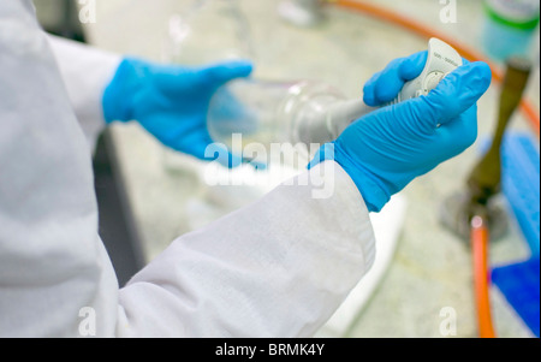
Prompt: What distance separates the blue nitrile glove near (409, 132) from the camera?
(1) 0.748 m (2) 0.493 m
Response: (1)

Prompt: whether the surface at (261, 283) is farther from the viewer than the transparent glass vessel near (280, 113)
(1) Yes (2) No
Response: (2)

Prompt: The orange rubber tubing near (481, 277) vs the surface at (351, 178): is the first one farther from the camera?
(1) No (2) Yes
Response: (2)

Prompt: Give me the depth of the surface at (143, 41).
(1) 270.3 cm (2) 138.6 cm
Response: (2)

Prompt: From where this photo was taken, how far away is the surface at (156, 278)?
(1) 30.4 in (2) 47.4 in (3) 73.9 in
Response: (1)

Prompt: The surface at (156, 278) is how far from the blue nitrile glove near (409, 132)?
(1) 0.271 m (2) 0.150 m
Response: (1)

